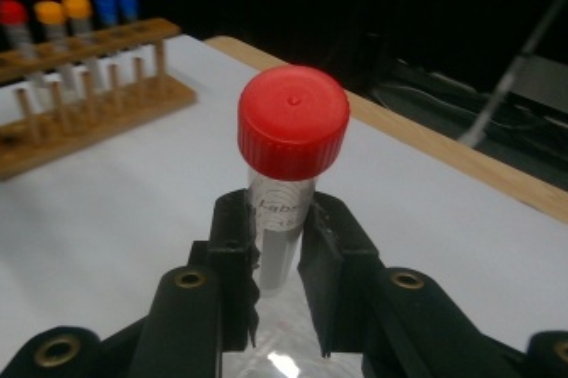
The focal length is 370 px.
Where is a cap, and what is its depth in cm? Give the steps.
Pixel: (294, 111)
Opposite edges: (293, 66), (293, 180)
Apparent size = 180 − 66 = 114 px
True size ≈ 2.2 cm
Depth = focal length × true size ÷ apparent size = 370 × 2.2 ÷ 114 = 7.1 cm
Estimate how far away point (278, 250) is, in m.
0.099
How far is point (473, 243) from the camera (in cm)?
33.9
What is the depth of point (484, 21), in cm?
175.8
